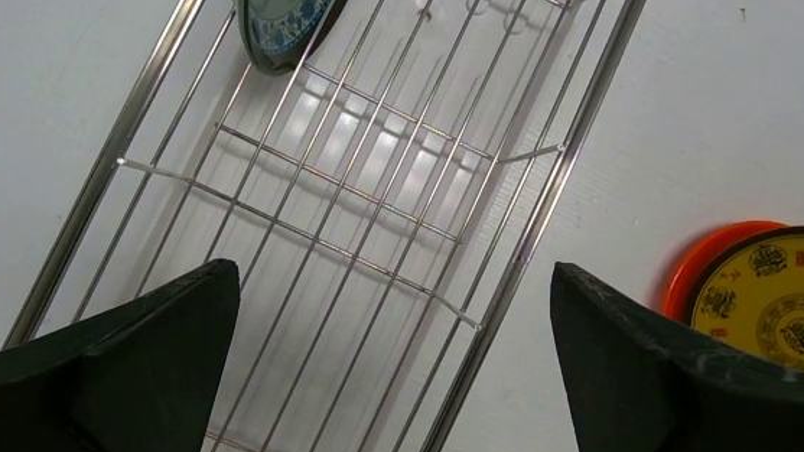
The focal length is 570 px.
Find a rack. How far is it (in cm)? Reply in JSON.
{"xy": [380, 184], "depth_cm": 36.8}
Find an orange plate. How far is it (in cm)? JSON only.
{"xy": [719, 240], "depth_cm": 39.4}
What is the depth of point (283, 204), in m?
0.36
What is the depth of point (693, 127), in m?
0.41
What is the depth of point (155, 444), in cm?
10.4
